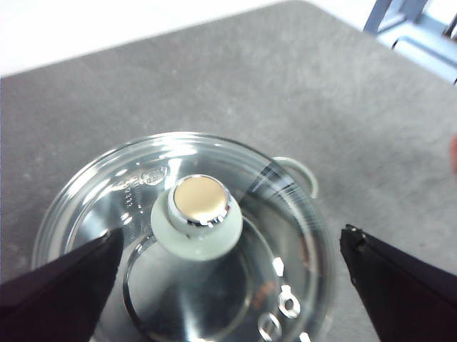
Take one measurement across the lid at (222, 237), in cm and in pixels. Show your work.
True span ≈ 24.8 cm
Edges: (38, 237), (325, 237)
Span in the image = 325 - 38 = 287 px
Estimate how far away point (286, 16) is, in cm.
89.6
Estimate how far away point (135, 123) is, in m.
0.54
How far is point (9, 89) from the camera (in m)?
0.56
